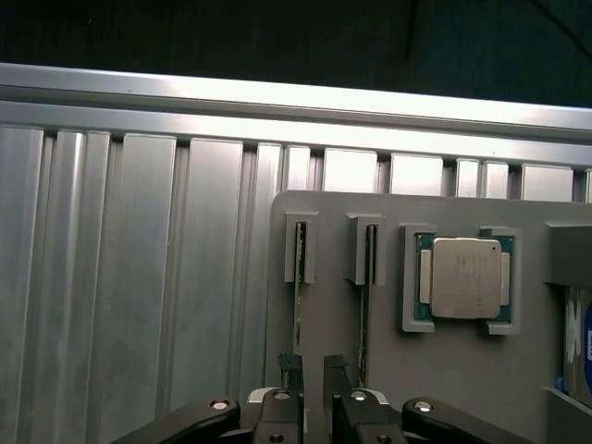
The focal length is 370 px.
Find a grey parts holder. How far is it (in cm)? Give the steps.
Pixel: (487, 375)
Edges: (268, 315), (563, 326)
Size in pixels = sqrt((563 - 268)^2 + (326 - 315)^2) = 295 px
Actual size: about 17.0 cm
Distance from the camera = focal length * actual size / size in pixels = 370 * 17.0 / 295 = 21.3 cm
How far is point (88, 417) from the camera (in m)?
0.211
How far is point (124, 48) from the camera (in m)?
1.061
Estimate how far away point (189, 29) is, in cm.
107.1
